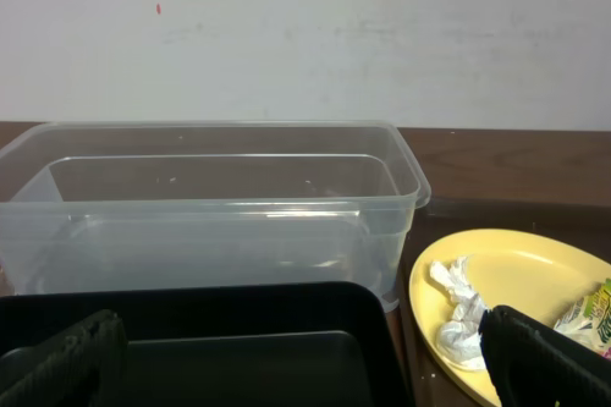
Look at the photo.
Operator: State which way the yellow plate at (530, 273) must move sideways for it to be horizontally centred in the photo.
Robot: left
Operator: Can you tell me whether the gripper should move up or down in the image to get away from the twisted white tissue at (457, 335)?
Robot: up
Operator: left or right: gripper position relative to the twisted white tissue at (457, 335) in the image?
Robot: left
